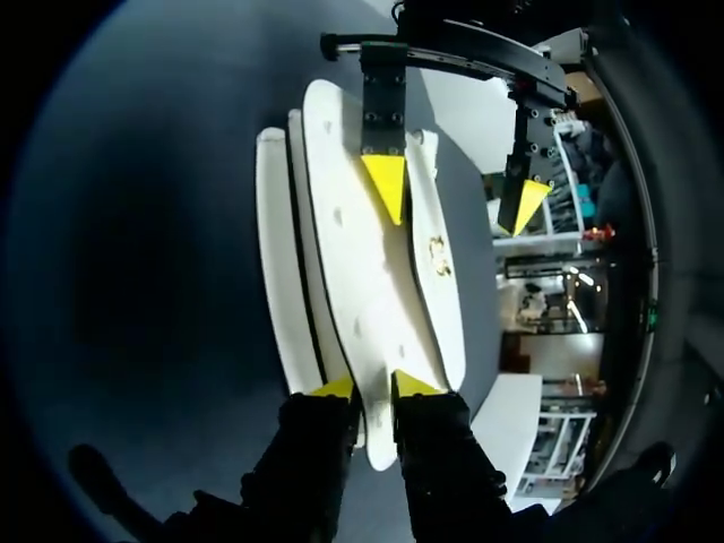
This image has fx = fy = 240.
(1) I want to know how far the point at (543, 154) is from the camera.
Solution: 9.4 cm
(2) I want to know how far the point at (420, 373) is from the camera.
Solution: 14.0 cm
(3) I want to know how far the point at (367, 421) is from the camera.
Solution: 9.4 cm
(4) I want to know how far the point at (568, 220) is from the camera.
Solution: 172.9 cm
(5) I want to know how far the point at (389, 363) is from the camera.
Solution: 11.9 cm
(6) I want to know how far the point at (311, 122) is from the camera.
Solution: 9.0 cm
